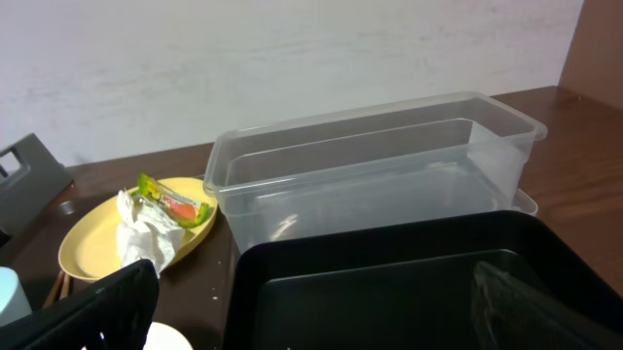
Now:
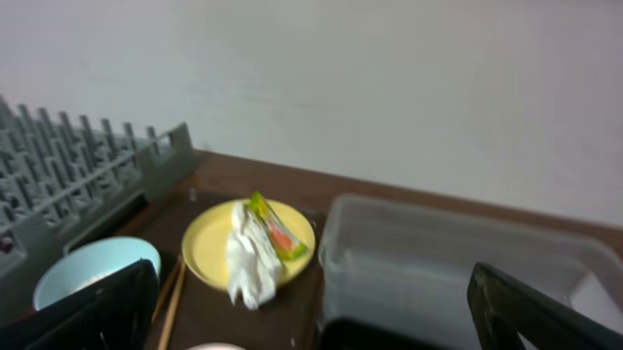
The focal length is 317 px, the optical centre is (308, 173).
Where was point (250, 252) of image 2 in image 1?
[145, 231]
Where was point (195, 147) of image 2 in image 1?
[64, 163]
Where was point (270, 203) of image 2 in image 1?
[161, 182]
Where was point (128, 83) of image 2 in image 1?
out of view
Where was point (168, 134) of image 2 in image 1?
[10, 149]
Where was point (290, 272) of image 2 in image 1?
[196, 234]
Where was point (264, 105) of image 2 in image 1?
[125, 87]
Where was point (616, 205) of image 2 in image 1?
[482, 77]
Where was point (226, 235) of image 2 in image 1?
[116, 229]
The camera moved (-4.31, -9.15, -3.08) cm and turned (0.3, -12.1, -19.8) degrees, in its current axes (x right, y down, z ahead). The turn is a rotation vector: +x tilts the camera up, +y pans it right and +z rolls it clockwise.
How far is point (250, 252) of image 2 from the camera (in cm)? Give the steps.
Match in image 1: (145, 231)
Lens distortion: small
Without the rotation = (145, 231) rotated by (-0.3, 12.1, 19.8) degrees = (212, 185)
Disparity in y = 185 - 252 = -67 px
Pixels from centre = 185 - 173 = 12 px
Depth = (focal length * move down - pixels from centre * move ahead) / disparity = (317 * (-9.15) - 12 * (-3.08)) / (-67) = (-2900.55 - (-36.96)) / (-67) = -2863.59 / (-67) = 42.7 cm
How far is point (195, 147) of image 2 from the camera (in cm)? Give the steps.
Match in image 1: (64, 163)
Lens distortion: small
Without the rotation = (64, 163) rotated by (-0.3, 12.1, 19.8) degrees = (171, 104)
Disparity in y = 104 - 147 = -43 px
Pixels from centre = 104 - 173 = -69 px
Depth = (focal length * move down - pixels from centre * move ahead) / disparity = (317 * (-9.15) - (-69) * (-3.08)) / (-43) = (-2900.55 - 212.52) / (-43) = -3113.07 / (-43) = 72.4 cm
